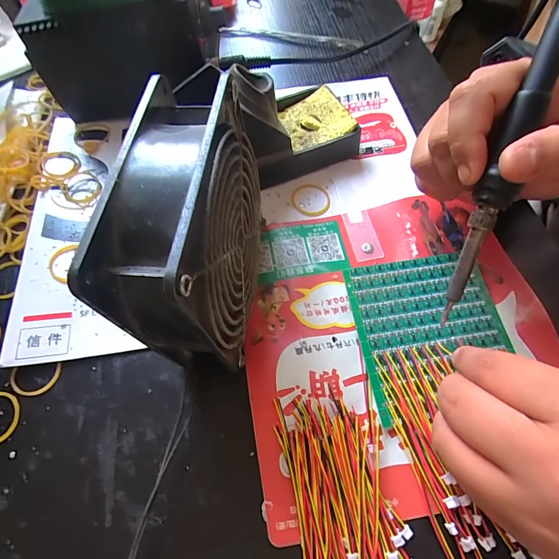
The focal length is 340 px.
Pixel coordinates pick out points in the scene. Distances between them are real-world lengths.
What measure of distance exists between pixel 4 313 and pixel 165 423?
14.3 centimetres

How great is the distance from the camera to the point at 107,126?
32.3 centimetres

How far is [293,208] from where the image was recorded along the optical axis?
0.899ft

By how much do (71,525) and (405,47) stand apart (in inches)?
19.51

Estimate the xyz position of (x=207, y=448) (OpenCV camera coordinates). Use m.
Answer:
(-0.042, 0.098, 0.199)

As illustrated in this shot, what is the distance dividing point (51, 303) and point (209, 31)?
0.872 feet

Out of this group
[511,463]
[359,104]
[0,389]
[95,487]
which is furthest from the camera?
[359,104]

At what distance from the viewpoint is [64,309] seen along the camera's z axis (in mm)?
236

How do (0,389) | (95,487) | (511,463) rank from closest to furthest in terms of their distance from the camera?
(511,463), (95,487), (0,389)

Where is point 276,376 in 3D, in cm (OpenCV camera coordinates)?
(-0.2, 6.0, 21.0)

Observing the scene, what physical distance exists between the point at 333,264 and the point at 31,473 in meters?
0.22

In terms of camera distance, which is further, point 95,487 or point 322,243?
point 322,243

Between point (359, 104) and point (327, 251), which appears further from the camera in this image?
point (359, 104)

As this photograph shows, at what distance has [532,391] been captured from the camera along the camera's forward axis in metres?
0.14

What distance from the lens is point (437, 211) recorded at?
260 millimetres

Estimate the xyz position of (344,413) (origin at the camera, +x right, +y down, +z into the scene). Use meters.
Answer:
(0.037, 0.077, 0.196)

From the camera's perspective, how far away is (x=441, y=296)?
0.743 feet

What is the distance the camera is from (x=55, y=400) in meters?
0.21

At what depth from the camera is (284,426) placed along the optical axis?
19.6cm

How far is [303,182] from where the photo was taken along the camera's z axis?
288 mm

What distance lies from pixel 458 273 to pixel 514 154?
6.5 centimetres

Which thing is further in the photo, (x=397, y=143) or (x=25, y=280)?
(x=397, y=143)

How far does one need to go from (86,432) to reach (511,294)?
28.6 cm
